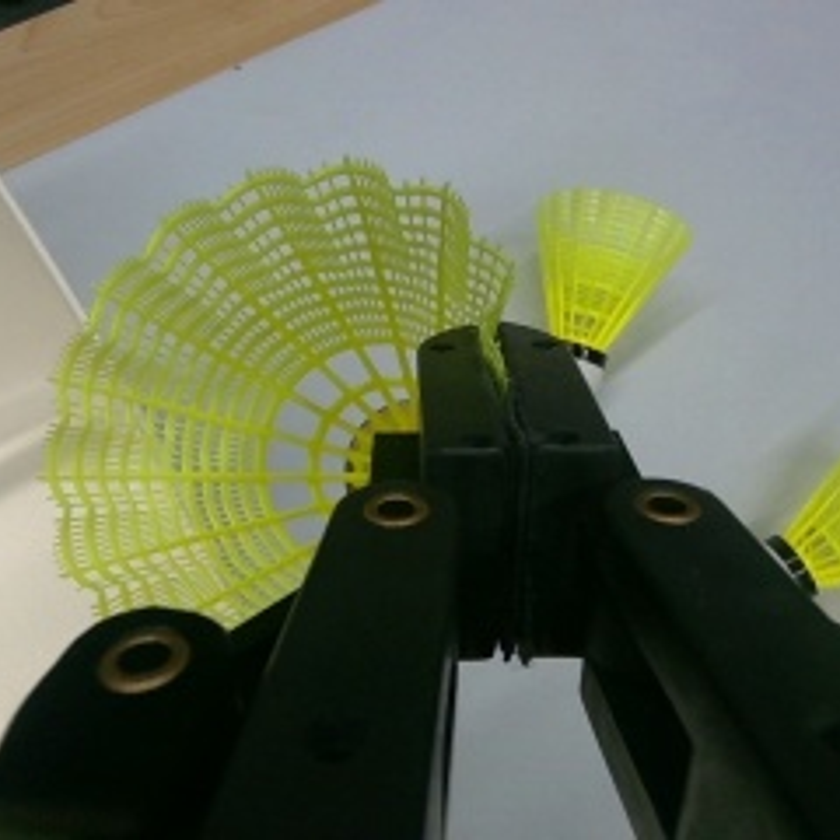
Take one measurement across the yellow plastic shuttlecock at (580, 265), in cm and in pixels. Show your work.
Real span ~ 4.8 cm
Endpoints: (539, 239), (639, 303)
Apparent span = sqrt((639 - 539)**2 + (303 - 239)**2) = 119 px
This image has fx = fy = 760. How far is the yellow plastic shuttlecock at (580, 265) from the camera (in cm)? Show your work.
Depth = focal length * real span / apparent span = 760 * 4.8 / 119 = 30.7 cm
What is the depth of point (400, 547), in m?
0.074
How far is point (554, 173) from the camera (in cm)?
36.4
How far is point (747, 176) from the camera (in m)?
0.375
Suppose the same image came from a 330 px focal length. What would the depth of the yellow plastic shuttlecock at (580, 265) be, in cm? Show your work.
Depth = focal length * real span / apparent span = 330 * 4.8 / 119 = 13.3 cm
